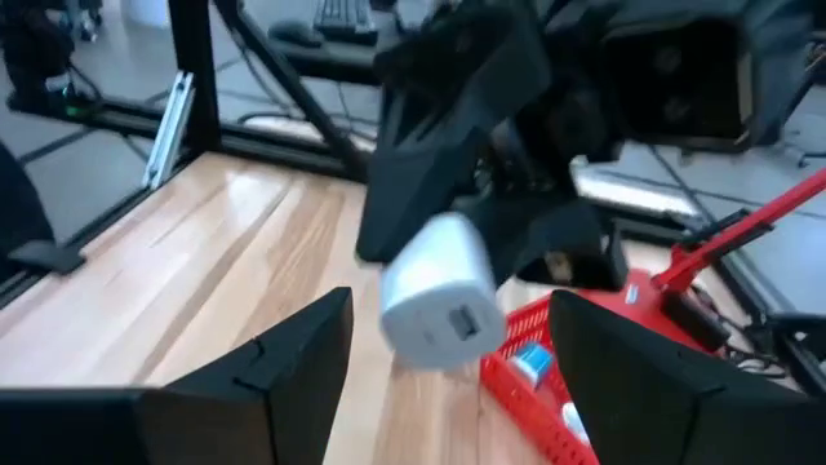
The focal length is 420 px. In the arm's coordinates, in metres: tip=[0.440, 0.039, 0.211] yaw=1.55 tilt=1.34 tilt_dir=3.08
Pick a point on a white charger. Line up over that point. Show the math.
White charger: pixel (439, 300)
Where the gripper would land: (453, 305)
Error right in the picture ~ -0.007 m
Error up in the picture ~ -0.008 m
Picture right, in the arm's axes = (cos(yaw), sin(yaw)) = (cos(1.55), sin(1.55)) = (0.021, 1.000)
Picture up, in the arm's axes = (-sin(yaw), cos(yaw)) = (-1.000, 0.021)
Move = error right * picture right + error up * picture up = -0.007 * (0.021, 1.000) + (-0.008) * (-1.000, 0.021) = (0.008, -0.007) m
Target = tip + move = (0.440, 0.039) + (0.008, -0.007) = (0.448, 0.032) m
Distance to move = sqrt(0.008**2 + (-0.007)**2) = 0.011 m
Lined up to begin with (within 0.02 m)? 0.011 < 0.02, so yes
